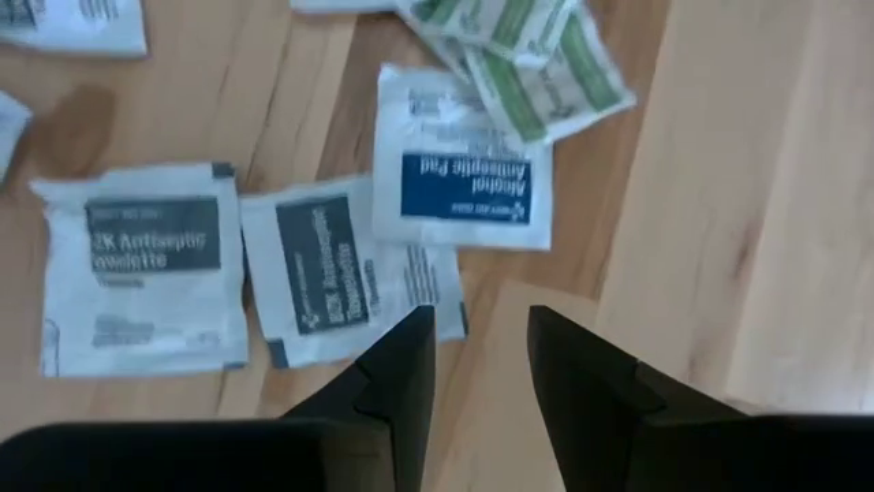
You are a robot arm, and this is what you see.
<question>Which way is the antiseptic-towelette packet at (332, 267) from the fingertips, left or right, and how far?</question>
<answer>41 millimetres to the left</answer>
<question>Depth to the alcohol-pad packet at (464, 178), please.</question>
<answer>about 122 millimetres</answer>
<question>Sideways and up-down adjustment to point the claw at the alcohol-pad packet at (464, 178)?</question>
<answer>5 millimetres to the left and 30 millimetres up</answer>
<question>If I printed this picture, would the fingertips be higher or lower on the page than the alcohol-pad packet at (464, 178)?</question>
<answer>lower</answer>
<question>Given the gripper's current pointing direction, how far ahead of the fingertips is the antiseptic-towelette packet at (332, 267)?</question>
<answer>about 15 millimetres</answer>
